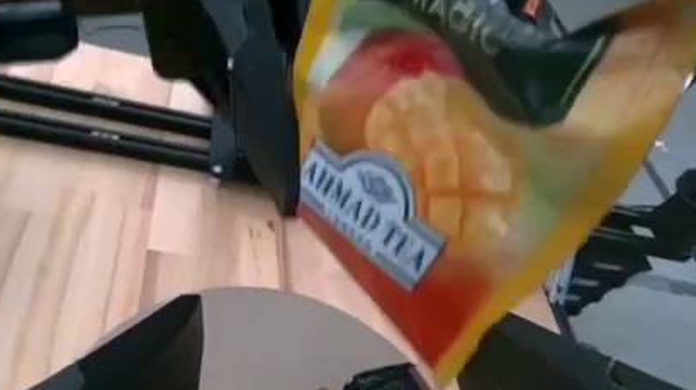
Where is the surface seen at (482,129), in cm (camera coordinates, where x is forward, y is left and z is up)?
(8.8, -2.0, 1.0)

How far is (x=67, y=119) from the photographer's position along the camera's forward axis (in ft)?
1.844

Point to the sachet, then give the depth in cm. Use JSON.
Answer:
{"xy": [477, 138], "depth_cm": 8.9}

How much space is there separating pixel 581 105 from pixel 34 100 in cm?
61.1

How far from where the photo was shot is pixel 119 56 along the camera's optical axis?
0.665 metres

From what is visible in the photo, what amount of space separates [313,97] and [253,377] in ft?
1.325

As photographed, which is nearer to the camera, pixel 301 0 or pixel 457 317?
pixel 457 317

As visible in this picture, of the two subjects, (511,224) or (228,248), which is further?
(228,248)

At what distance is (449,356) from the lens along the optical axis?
9.6cm

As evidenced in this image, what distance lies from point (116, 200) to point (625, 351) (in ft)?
6.302

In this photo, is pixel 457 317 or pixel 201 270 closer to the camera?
pixel 457 317

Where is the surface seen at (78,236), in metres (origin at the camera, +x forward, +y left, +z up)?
(0.490, 0.254, -0.039)

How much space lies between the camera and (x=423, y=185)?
0.096 m

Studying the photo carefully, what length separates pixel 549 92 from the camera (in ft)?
0.266

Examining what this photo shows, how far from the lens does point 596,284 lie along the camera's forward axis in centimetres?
83.9

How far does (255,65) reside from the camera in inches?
4.97

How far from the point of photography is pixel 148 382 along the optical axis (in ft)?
0.229

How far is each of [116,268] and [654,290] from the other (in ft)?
7.444
